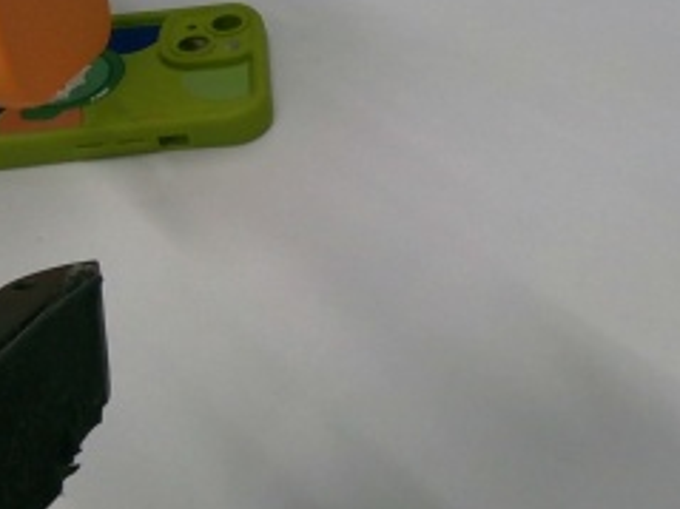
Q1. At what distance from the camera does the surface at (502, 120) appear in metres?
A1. 0.225 metres

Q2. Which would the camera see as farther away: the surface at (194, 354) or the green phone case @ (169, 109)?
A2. the green phone case @ (169, 109)

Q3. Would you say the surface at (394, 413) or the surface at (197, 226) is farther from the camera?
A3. the surface at (197, 226)

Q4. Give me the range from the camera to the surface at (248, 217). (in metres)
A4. 0.200 metres

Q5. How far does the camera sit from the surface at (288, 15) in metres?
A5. 0.272 metres

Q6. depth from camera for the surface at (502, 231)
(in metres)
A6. 0.192 metres

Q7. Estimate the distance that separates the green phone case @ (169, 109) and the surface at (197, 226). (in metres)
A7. 0.048 metres

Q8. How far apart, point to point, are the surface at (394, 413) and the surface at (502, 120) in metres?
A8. 0.121 metres

